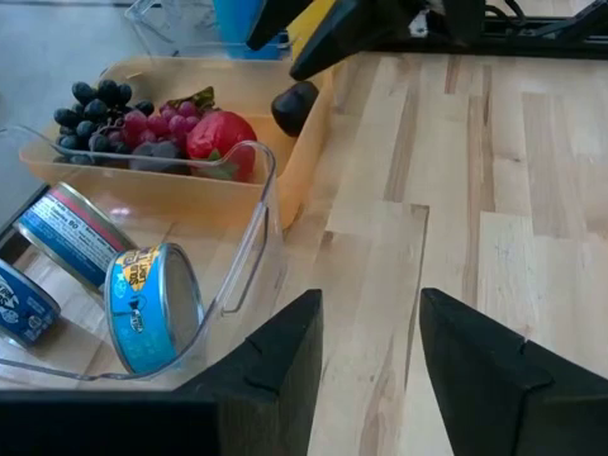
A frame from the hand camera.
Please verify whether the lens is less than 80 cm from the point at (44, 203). Yes
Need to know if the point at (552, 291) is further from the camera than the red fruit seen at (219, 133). No
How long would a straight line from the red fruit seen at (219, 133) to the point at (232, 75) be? About 11.6 cm
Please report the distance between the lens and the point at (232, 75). About 46.2 cm
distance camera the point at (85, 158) About 38.2 cm
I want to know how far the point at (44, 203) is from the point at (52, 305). About 7.3 cm
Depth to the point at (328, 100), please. About 42.5 cm
